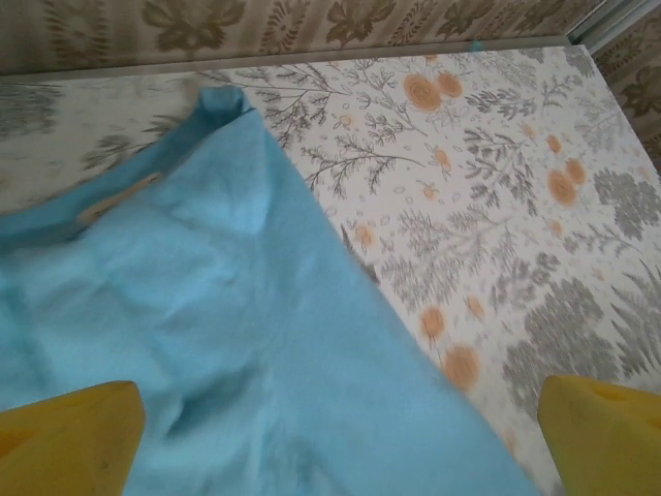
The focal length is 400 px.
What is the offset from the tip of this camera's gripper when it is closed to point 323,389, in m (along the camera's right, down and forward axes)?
(-0.008, 0.051, 0.151)

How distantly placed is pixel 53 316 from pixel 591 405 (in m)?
0.224

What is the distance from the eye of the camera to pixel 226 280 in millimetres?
240

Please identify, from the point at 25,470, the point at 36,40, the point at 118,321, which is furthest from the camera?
the point at 36,40

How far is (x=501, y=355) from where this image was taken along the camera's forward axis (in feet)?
1.023

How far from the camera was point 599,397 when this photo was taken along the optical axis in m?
0.076

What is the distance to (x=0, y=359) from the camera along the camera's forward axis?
7.27 inches

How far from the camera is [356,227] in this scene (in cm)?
29.2

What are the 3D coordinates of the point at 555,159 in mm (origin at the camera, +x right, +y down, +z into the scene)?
(237, -95, 428)

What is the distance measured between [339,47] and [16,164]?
10.56 inches

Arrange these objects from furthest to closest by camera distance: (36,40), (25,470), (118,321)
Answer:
1. (36,40)
2. (118,321)
3. (25,470)

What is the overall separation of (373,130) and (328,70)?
6.1 cm

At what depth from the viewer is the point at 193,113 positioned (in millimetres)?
261

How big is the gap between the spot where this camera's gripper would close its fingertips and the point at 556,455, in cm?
4.9

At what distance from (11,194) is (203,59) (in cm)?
16.5

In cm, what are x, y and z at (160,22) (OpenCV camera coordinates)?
(-11.2, -14.6, 25.6)

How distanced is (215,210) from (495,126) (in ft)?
0.978

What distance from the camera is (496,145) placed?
0.392 meters

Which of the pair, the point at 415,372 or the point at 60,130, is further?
the point at 415,372

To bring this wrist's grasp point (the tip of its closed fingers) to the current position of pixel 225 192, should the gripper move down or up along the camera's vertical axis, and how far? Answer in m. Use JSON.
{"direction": "up", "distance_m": 0.068}

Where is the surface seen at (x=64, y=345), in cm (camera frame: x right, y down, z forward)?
(-13.3, 4.8, 19.6)

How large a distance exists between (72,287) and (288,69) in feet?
0.708

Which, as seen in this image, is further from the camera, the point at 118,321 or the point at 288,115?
the point at 288,115

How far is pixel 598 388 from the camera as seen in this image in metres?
0.081

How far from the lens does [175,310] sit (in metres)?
0.223

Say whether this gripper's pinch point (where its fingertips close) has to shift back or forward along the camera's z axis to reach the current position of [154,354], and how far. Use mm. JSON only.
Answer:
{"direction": "forward", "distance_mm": 118}

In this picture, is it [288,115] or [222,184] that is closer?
[222,184]
